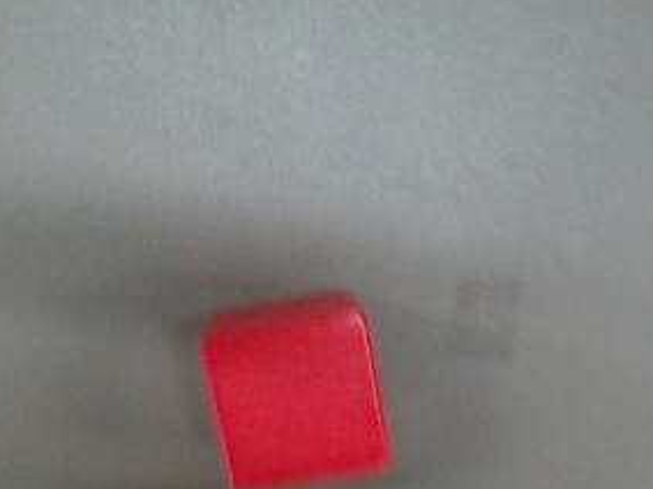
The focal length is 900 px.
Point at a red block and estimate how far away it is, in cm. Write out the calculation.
Pixel: (289, 363)
Edges: (213, 408), (376, 377)
Span in the image = sqrt((376 - 213)^2 + (408 - 377)^2) = 166 px
Actual span ≈ 5.0 cm
Distance from the camera = focal length * actual span / span in the image = 900 * 5.0 / 166 = 27.1 cm
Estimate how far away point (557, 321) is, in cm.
31.0
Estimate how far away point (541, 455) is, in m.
0.321
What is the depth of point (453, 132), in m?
0.294
